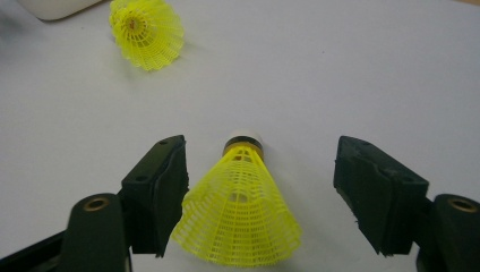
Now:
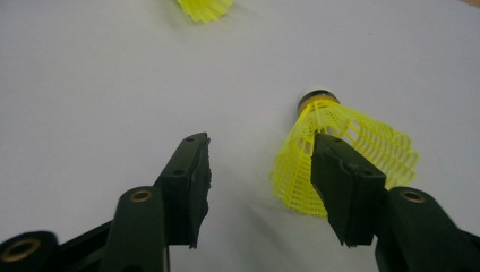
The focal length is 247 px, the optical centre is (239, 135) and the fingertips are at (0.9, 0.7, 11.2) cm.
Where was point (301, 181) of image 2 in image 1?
[223, 231]
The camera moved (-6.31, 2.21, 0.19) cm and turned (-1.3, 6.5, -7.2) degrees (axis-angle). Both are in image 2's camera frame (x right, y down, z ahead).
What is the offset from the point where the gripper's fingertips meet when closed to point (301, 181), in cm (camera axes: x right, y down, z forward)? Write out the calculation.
Same point in image 1: (223, 231)
Lens distortion: small
With the camera's turn undone = (223, 231) rotated by (1.3, -6.5, 7.2) degrees = (183, 222)
Shift in x = 183 - 301 = -118 px
Pixels from centre = 183 - 239 = -56 px
Depth = (focal length * move right - pixels from centre * move ahead) / shift = (247 * (-6.31) - (-56) * 0.19) / (-118) = (-1558.57 - (-10.64)) / (-118) = -1547.93 / (-118) = 13.1 cm
Right of the camera = (x - centre x) * depth / focal length = (301 - 239) * 13.1 / 247 = 3.3 cm
Down from the camera = (y - centre y) * depth / focal length = (181 - 135) * 13.1 / 247 = 2.4 cm
From the fingertips = (right, down, depth) - fingertips = (3.3, 2.4, 13.1) - (0.9, 0.7, 11.2) = (2.4, 1.7, 1.9) cm
Between the fingers? no
